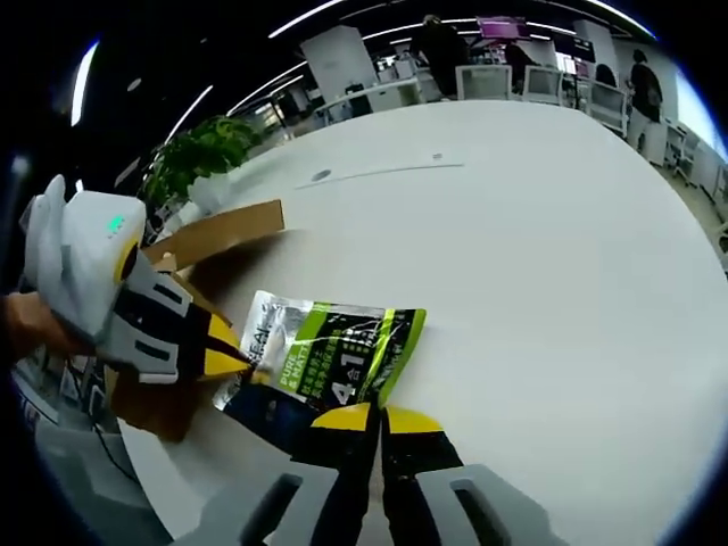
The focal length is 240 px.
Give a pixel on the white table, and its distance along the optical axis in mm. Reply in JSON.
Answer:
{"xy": [546, 250], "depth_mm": 159}

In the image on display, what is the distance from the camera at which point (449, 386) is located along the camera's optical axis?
128mm

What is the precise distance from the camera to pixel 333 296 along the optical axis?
0.201 m

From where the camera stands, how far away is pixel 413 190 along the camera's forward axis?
0.882 feet

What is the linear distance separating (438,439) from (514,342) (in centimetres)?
9.0

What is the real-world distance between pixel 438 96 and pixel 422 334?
9.902 feet

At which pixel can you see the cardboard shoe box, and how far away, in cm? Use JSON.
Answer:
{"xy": [216, 233], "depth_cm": 19.3}

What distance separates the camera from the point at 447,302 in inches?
6.43

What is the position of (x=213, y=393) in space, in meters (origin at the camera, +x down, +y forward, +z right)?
(0.096, 0.177, -0.154)

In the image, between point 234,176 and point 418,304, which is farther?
point 234,176

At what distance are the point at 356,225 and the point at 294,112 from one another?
6218mm

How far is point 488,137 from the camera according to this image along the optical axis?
0.326 metres

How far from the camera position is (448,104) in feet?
1.914

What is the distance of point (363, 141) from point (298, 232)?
13.45 inches

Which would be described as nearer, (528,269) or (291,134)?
(528,269)

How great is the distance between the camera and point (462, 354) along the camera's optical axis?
5.41 inches

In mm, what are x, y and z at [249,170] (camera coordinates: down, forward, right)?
(-508, 812, -521)

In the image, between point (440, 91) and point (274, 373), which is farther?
point (440, 91)

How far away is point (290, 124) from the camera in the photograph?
14.428 feet
